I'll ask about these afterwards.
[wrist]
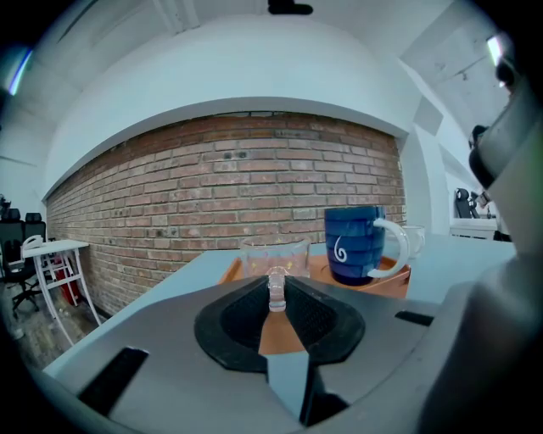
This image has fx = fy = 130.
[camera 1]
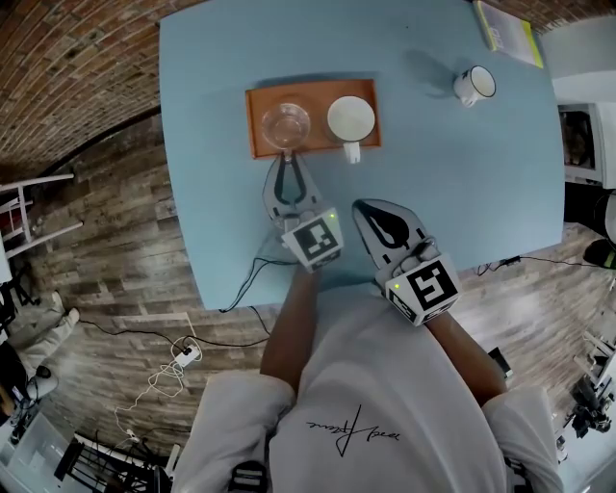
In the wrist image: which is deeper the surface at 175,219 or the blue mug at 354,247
The surface at 175,219.
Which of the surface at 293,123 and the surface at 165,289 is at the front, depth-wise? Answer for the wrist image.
The surface at 165,289.
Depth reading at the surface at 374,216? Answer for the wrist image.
Approximately 10.8 centimetres.
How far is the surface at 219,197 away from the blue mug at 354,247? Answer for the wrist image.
Approximately 55.1 centimetres.
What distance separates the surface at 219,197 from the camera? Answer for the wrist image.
Approximately 54.5 centimetres.
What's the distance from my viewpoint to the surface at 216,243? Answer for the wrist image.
Approximately 54.3 centimetres.
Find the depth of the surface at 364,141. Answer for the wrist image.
Approximately 61.4 centimetres.
